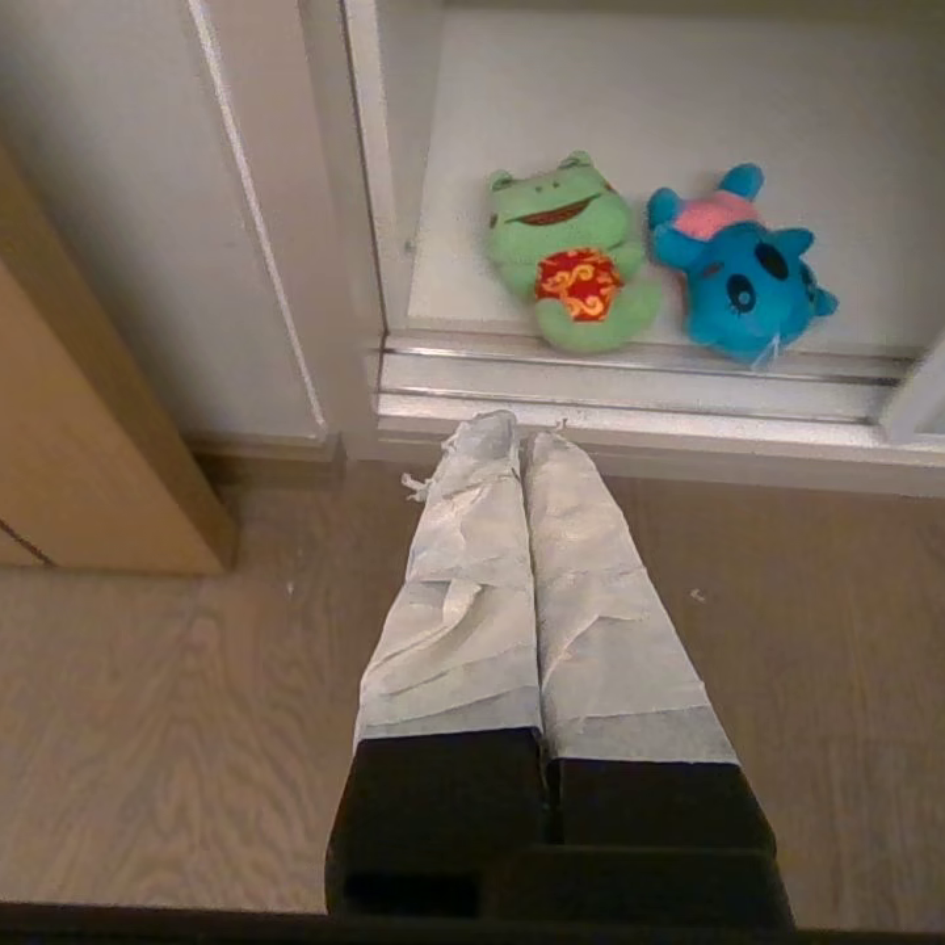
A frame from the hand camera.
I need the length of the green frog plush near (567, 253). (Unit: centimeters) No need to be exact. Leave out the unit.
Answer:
17
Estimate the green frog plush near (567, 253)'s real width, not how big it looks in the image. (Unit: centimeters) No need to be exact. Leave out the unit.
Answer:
12
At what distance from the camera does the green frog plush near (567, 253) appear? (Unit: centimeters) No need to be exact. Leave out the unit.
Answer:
72
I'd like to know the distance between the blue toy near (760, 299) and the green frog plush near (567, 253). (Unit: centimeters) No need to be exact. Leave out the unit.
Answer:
16
